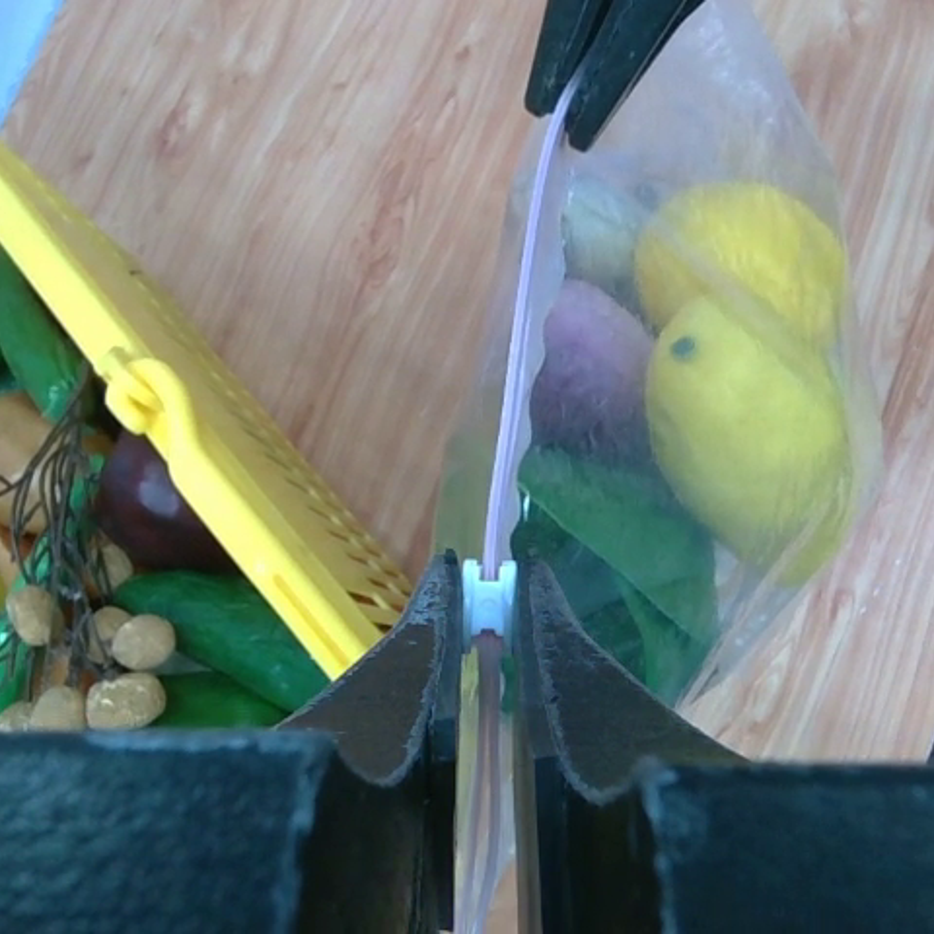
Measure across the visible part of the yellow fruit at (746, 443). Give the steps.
Actual span ≈ 5.9 cm
Edge pixels: (687, 506), (824, 362)
Span in the image = √((824 − 687)² + (506 − 362)²) = 199 px
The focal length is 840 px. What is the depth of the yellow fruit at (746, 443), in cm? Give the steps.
Depth = focal length × actual span ÷ span in the image = 840 × 5.9 ÷ 199 = 24.9 cm
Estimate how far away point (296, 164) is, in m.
0.537
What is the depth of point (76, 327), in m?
0.253
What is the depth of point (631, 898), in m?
0.035
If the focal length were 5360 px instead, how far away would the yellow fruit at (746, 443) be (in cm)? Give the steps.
Depth = focal length × actual span ÷ span in the image = 5360 × 5.9 ÷ 199 = 158.9 cm
